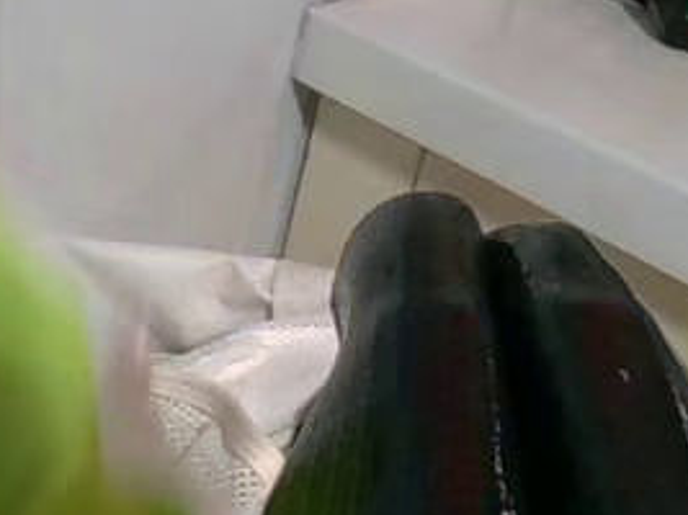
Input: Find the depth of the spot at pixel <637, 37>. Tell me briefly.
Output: The depth of the spot at pixel <637, 37> is 20.3 inches.
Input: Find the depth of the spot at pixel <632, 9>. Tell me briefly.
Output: The depth of the spot at pixel <632, 9> is 21.7 inches.
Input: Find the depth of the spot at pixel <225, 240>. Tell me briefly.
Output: The depth of the spot at pixel <225, 240> is 19.3 inches.
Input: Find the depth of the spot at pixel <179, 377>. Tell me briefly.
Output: The depth of the spot at pixel <179, 377> is 11.9 inches.
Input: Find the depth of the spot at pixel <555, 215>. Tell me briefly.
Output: The depth of the spot at pixel <555, 215> is 16.2 inches.
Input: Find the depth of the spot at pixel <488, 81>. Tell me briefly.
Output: The depth of the spot at pixel <488, 81> is 16.8 inches.
